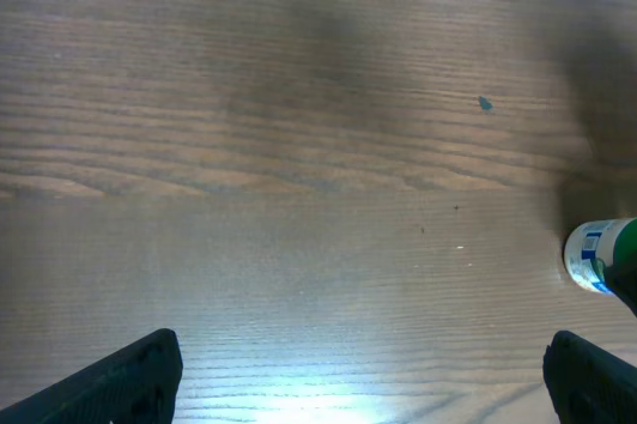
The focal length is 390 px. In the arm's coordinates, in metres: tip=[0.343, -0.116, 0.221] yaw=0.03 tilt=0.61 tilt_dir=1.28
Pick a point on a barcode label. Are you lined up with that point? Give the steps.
Barcode label: pixel (592, 240)
Going straight down, the gripper lands at: (296, 290)
Offset right in the image ≈ 0.249 m
Offset up in the image ≈ 0.045 m
Image right, in the arm's axes = (cos(yaw), sin(yaw)) = (cos(0.03), sin(0.03)) = (1.000, 0.030)
Image up, in the arm's axes = (-sin(yaw), cos(yaw)) = (-0.030, 1.000)
Move = offset right * image right + offset up * image up = 0.249 * (1.000, 0.030) + 0.045 * (-0.030, 1.000) = (0.248, 0.052) m
Goal = tip + move = (0.343, -0.116) + (0.248, 0.052) = (0.591, -0.064) m
Distance to move = sqrt(0.248^2 + 0.052^2) = 0.253 m
Lined up (within 0.02 m)? 0.253 >= 0.02, so no
